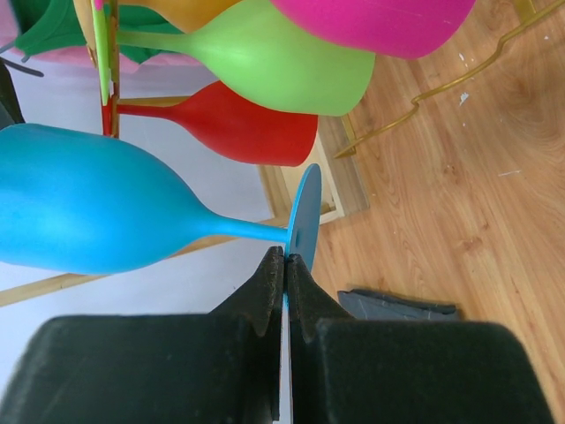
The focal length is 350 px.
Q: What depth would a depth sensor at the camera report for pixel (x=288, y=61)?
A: Around 20.7 cm.
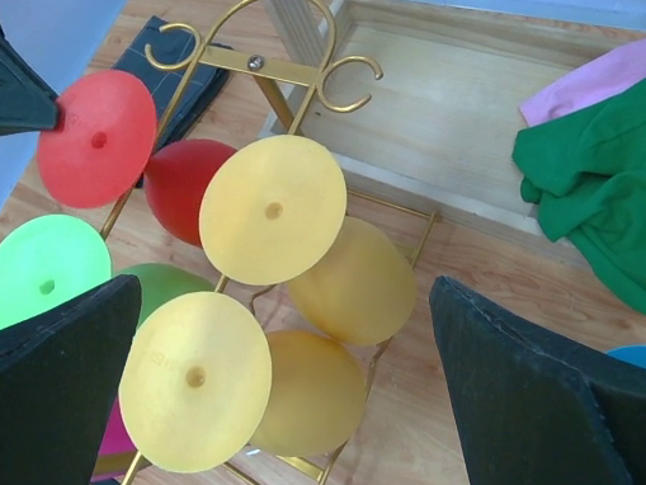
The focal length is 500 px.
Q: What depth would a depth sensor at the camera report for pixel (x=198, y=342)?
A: Around 21.8 cm.
